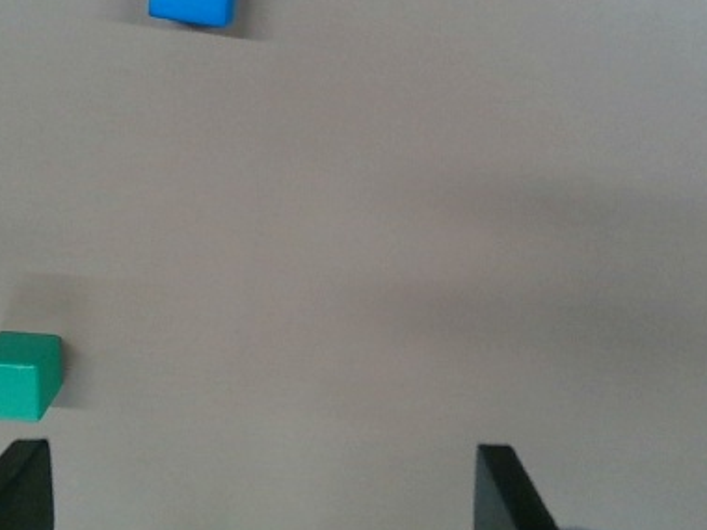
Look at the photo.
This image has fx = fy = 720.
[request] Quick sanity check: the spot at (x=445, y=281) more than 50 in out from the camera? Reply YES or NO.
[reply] NO
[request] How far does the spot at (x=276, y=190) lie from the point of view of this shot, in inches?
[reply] It's roughly 21.3 in from the lens.
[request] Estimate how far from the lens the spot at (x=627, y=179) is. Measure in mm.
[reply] Looks like 553 mm.
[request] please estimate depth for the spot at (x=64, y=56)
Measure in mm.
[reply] Roughly 495 mm from the viewpoint.
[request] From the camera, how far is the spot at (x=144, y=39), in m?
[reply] Estimated at 0.494 m.
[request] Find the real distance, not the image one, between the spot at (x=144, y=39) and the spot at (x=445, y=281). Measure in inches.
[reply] Just about 11.5 in.
